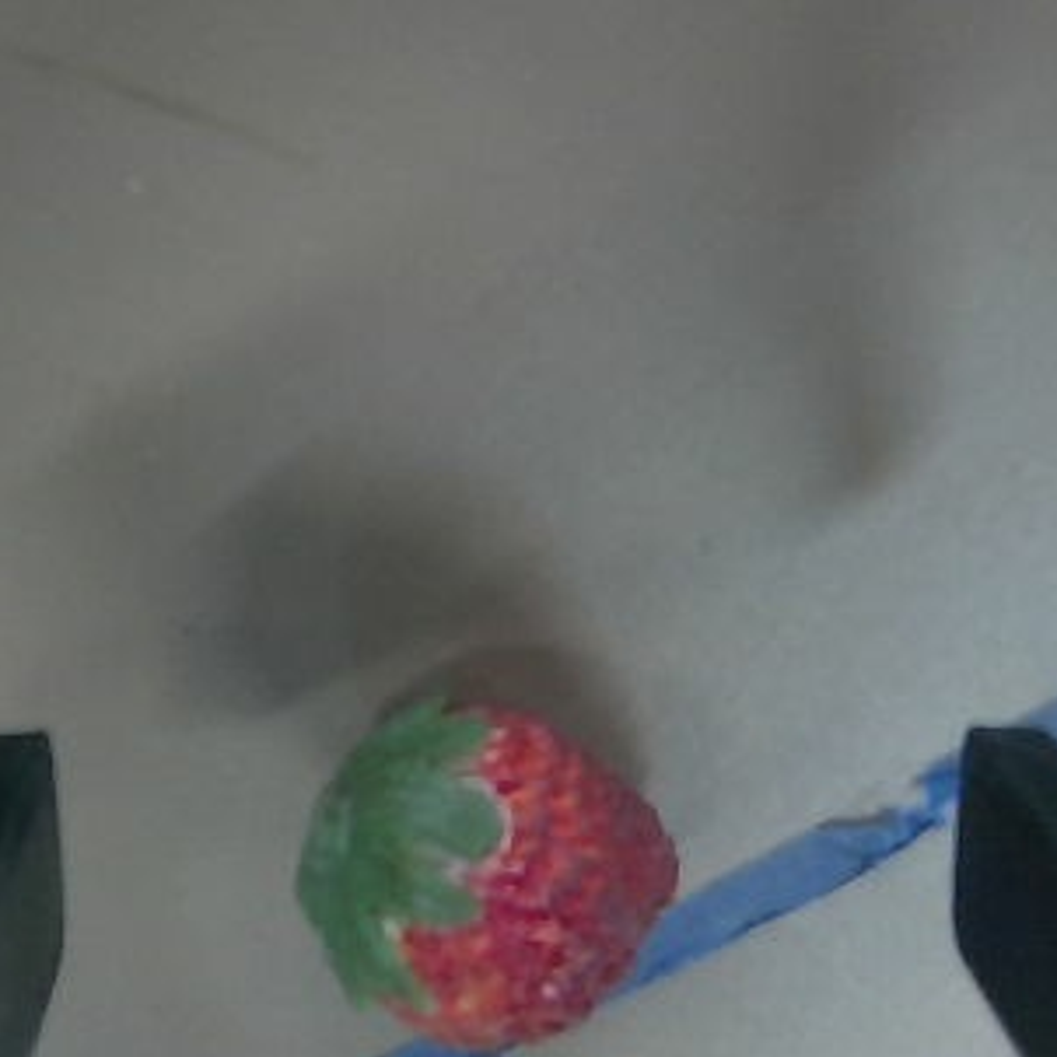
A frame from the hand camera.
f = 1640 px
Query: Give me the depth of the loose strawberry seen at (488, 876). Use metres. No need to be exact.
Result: ~0.15 metres.
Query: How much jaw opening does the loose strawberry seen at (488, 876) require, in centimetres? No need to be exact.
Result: ~3 centimetres.
